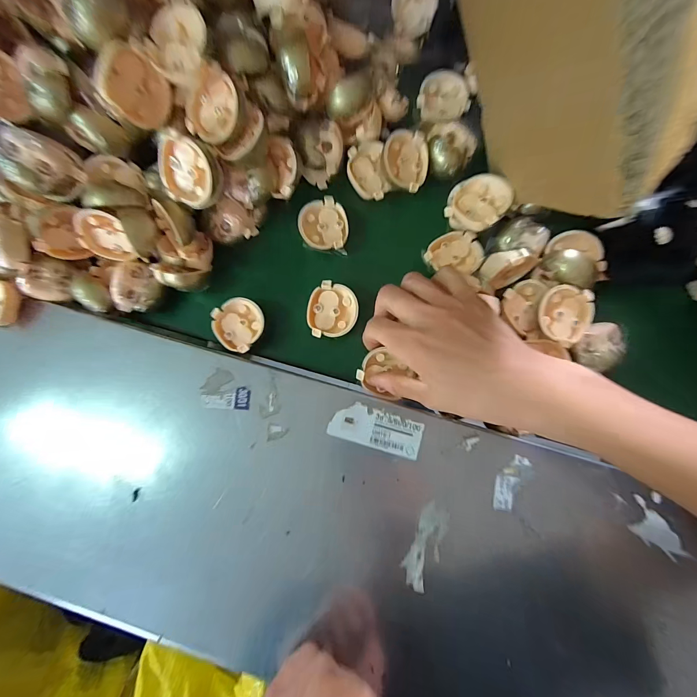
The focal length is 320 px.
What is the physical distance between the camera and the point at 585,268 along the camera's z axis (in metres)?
0.279

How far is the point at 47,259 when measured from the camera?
291 millimetres

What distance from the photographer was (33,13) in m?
0.235

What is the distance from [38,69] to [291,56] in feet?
0.606

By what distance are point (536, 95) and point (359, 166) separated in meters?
0.153

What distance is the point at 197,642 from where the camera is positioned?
0.507 meters

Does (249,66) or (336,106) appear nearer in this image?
(249,66)

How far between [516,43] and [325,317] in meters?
0.260

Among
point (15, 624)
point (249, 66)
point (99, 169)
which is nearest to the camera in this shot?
point (249, 66)

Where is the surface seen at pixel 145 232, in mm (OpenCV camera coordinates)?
(-177, -101, 283)

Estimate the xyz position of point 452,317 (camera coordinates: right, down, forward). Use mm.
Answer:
(74, -22, 230)

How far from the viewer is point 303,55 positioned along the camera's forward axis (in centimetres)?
25.6

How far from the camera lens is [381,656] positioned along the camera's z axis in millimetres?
283

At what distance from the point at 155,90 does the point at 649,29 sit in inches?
12.28

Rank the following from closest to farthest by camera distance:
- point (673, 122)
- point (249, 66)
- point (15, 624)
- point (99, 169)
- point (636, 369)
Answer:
1. point (673, 122)
2. point (249, 66)
3. point (99, 169)
4. point (636, 369)
5. point (15, 624)

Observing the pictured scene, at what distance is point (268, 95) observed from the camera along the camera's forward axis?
10.82 inches

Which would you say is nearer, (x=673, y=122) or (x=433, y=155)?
(x=673, y=122)

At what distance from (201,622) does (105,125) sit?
67.2cm

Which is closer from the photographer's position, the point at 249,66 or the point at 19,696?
the point at 249,66

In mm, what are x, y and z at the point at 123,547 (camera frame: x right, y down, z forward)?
(-327, 290, 472)

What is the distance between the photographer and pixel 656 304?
1.135 feet

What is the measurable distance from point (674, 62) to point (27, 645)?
974 mm

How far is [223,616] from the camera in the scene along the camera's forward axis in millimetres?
515
